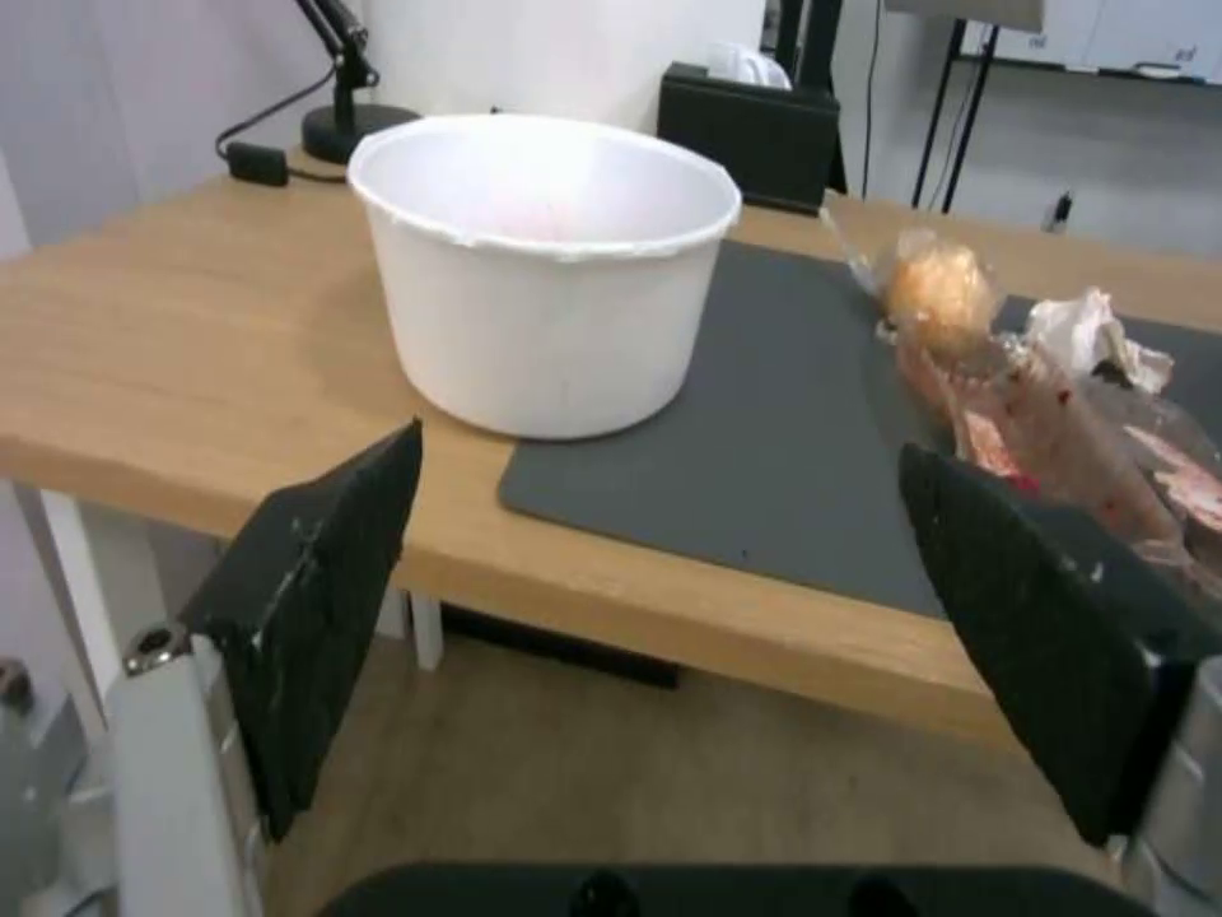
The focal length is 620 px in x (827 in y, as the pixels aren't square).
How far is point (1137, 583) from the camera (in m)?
0.082
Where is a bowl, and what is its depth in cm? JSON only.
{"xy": [547, 273], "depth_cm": 30.0}
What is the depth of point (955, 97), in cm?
257.4
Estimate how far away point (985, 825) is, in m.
1.098
